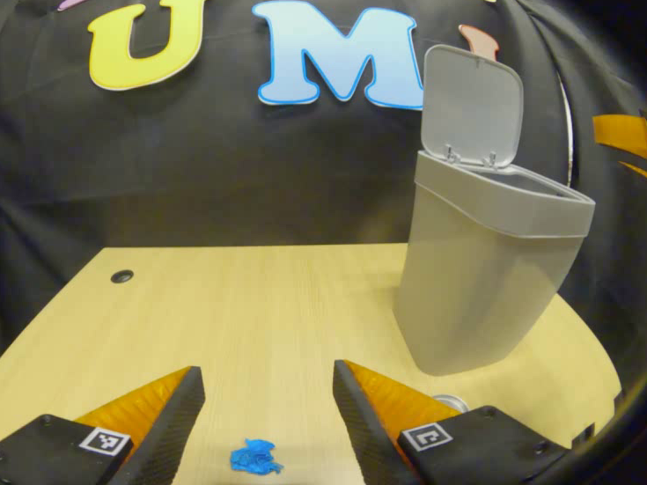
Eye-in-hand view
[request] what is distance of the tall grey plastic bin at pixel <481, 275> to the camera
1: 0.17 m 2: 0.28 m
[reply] 2
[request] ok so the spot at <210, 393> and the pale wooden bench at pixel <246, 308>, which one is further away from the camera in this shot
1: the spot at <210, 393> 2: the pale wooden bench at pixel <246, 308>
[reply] 2
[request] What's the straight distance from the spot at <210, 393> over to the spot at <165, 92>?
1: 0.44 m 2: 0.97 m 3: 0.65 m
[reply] 3
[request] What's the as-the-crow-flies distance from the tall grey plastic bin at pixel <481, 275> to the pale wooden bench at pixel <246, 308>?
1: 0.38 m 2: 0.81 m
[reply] 1
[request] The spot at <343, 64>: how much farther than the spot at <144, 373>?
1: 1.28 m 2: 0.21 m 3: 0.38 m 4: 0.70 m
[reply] 2
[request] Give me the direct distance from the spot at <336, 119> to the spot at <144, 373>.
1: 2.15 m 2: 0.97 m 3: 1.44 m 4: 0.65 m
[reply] 4
